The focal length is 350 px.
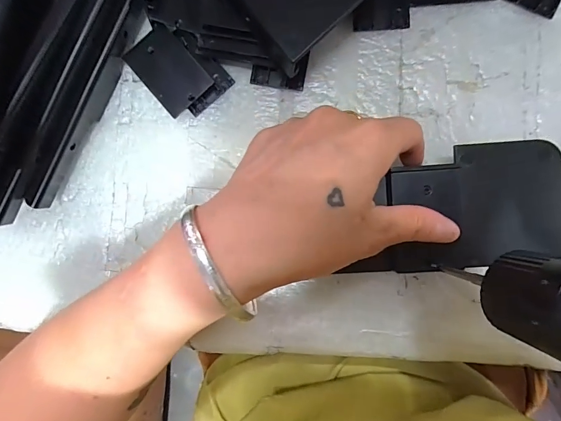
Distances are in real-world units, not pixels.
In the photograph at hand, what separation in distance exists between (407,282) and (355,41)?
0.161 metres

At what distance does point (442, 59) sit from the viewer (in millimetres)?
224

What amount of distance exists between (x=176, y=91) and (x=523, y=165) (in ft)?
0.706

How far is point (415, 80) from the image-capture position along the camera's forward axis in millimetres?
226

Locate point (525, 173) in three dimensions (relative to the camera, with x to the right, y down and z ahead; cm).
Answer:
(14.0, -2.1, 19.8)

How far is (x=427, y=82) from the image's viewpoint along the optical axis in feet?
0.738

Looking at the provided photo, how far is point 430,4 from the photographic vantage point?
0.225 m

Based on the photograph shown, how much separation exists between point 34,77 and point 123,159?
0.068 m

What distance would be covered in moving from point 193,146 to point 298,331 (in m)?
0.140

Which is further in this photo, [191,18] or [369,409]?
[369,409]

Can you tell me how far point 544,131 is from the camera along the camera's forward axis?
0.721 ft

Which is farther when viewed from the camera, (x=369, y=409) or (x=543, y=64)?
(x=369, y=409)

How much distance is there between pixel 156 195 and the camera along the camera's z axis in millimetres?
237

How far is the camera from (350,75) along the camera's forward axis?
22.8 centimetres

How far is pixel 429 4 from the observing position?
225mm

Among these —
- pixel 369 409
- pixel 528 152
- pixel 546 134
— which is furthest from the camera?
pixel 369 409

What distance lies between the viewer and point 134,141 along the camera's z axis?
23.6 cm

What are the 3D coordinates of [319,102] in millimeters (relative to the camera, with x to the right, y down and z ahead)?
(26, -72, 230)

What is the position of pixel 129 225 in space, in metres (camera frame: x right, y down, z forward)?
(-0.104, 0.010, 0.240)

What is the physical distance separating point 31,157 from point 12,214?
36 millimetres

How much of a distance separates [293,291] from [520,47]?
214mm

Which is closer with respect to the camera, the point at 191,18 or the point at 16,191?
the point at 16,191

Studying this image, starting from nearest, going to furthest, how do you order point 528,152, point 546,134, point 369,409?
point 528,152 → point 546,134 → point 369,409
